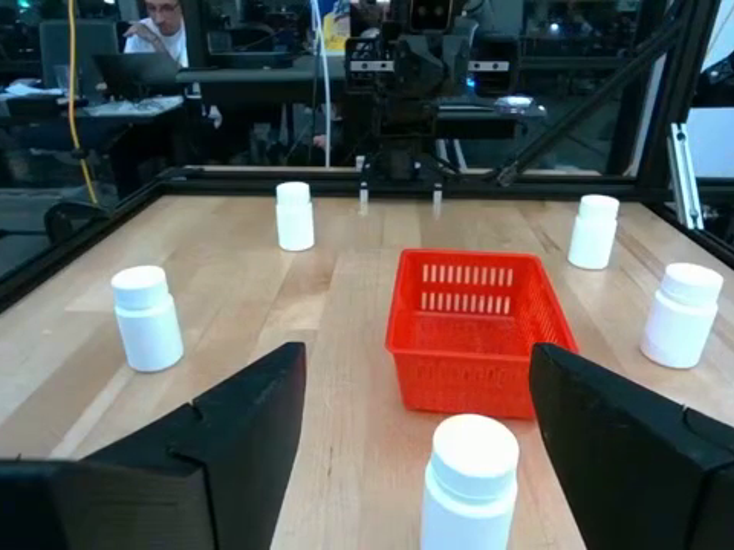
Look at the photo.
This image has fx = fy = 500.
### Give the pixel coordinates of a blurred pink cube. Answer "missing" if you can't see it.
missing

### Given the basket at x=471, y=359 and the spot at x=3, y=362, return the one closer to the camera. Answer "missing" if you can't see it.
The basket at x=471, y=359.

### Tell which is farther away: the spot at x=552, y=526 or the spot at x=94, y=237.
The spot at x=94, y=237.

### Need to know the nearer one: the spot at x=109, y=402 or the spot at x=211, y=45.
The spot at x=109, y=402.

